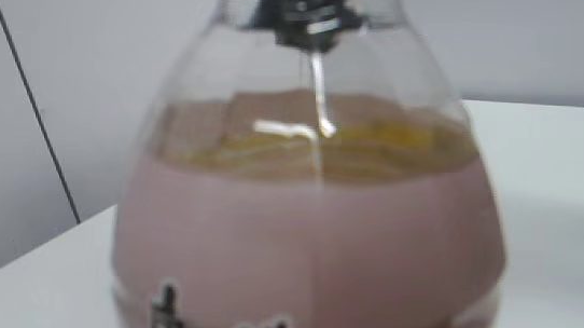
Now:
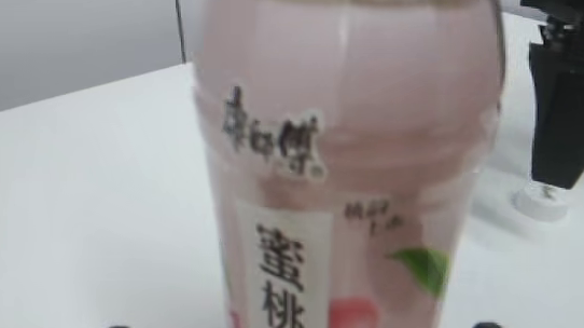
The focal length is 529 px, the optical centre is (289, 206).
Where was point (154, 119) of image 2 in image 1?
[50, 307]
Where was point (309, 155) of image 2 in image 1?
moved
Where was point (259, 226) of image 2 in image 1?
moved
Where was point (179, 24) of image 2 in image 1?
[64, 181]
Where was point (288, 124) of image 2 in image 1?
moved
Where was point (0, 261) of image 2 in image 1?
out of view
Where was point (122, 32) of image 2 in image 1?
[2, 207]
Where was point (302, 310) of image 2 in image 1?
out of view
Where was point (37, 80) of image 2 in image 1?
out of view
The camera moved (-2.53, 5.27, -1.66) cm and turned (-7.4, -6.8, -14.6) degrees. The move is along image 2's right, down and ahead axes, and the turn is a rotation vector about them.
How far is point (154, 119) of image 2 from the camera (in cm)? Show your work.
Match in image 1: (50, 307)
Lens distortion: small
Without the rotation = (50, 307) rotated by (7.4, 6.8, 14.6) degrees = (115, 183)
Shift in y = 183 - 119 = 64 px
Pixels from centre = 183 - 206 = -23 px
Depth = (focal length * move down - pixels from centre * move ahead) / shift = (529 * 5.27 - (-23) * (-1.66)) / 64 = (2787.83 - 38.18) / 64 = 2749.65 / 64 = 43.0 cm
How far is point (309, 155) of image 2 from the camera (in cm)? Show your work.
Match in image 1: it moved, so can't triangulate
Depth by eye ~ 9.2 cm
